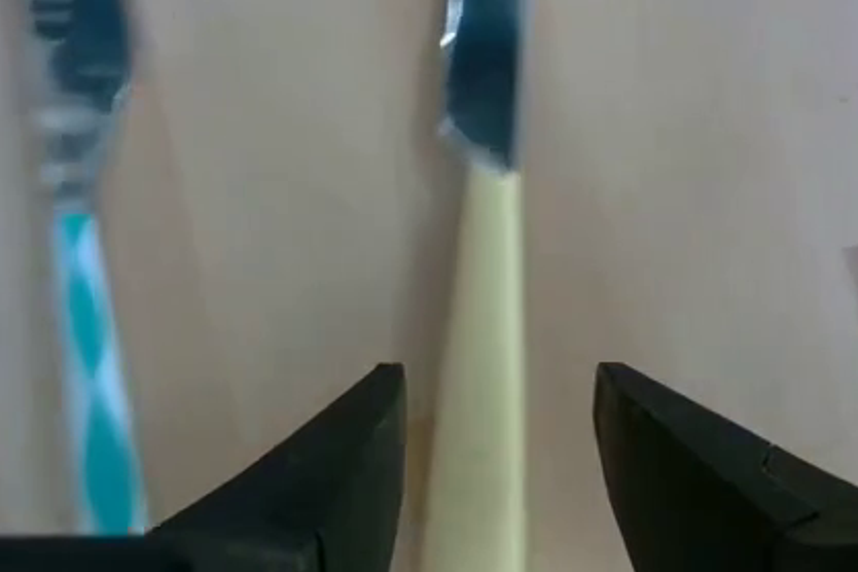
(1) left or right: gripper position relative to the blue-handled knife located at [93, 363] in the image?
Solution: right
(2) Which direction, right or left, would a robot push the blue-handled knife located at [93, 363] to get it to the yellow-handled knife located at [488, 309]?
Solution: right
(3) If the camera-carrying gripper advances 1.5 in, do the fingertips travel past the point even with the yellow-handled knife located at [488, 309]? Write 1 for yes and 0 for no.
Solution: 1
